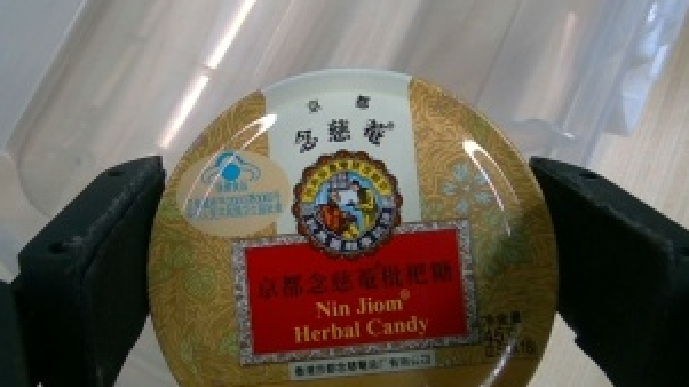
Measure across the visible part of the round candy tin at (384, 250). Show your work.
Actual size ≈ 6.5 cm
Edge pixels: (152, 250), (555, 250)
Size in the image = 555 − 152 = 403 px
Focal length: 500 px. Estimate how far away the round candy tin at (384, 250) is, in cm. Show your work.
Distance = focal length × actual size ÷ size in the image = 500 × 6.5 ÷ 403 = 8.1 cm
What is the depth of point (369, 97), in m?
0.080
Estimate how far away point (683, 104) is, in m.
0.228
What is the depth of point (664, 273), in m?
0.066
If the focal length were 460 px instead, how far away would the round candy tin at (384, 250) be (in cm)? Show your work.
Distance = focal length × actual size ÷ size in the image = 460 × 6.5 ÷ 403 = 7.4 cm
